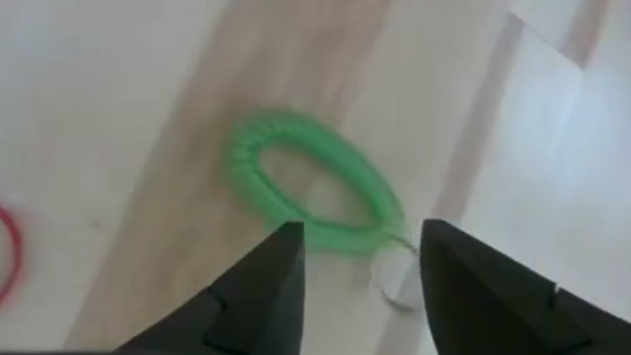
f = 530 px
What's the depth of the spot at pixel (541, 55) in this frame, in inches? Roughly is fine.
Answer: 8 in.
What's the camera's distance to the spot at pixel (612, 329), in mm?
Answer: 63 mm.
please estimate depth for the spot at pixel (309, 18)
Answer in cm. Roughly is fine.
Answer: 15 cm.
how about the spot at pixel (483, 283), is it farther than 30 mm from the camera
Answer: Yes.
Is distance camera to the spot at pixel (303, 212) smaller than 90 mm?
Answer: No.
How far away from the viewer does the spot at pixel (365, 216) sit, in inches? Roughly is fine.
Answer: 7 in.
